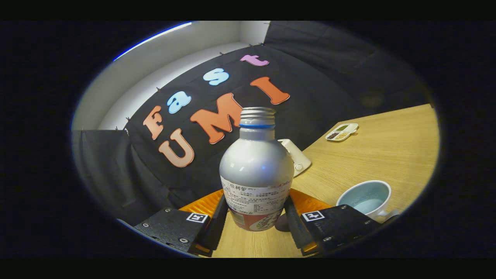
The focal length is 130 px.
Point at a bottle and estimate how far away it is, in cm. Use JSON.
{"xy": [256, 170], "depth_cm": 8.5}
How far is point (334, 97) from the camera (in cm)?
71.1
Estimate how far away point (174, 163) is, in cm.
84.9
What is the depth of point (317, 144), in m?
0.570
